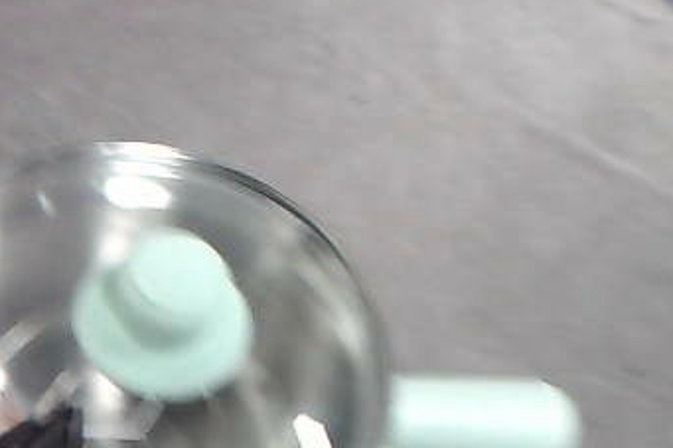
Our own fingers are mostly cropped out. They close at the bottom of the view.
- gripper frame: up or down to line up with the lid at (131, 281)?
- down
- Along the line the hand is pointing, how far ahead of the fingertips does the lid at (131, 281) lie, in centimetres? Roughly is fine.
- around 12 centimetres
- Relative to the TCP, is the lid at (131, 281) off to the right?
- no
